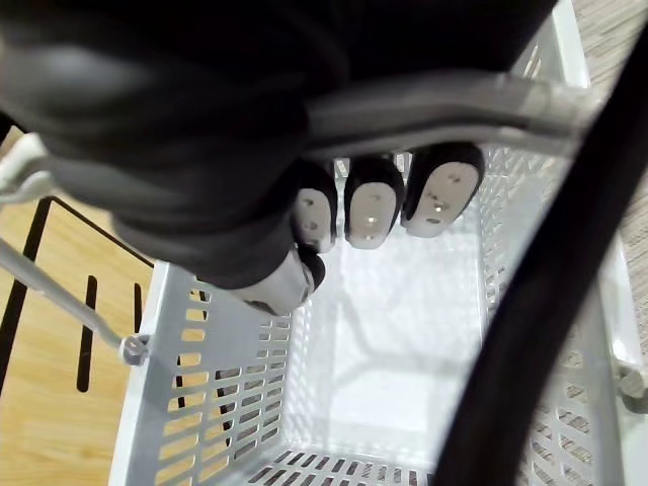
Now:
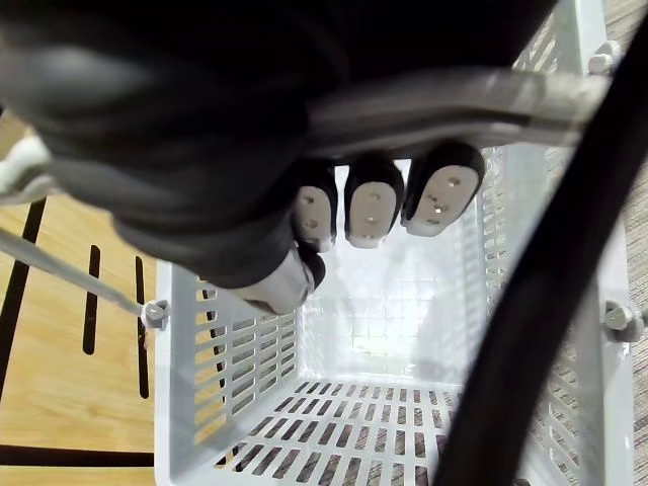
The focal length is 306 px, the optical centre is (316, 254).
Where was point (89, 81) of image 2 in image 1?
on the gripper
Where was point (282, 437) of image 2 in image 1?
out of view
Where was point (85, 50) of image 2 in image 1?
on the gripper
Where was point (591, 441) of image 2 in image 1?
out of view
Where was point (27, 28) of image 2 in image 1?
on the gripper
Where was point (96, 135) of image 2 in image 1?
on the gripper
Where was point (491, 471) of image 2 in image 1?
on the gripper
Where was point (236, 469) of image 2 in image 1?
out of view
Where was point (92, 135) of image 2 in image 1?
on the gripper
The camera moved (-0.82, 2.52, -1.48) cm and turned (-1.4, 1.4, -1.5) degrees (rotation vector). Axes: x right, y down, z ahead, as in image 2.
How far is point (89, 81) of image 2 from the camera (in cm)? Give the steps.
Same point in image 1: it moves with the camera, so can't triangulate
Depth by eye ≈ 4.3 cm
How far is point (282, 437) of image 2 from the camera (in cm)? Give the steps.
Same point in image 1: out of view, so can't triangulate
Depth by eye ≈ 26.7 cm
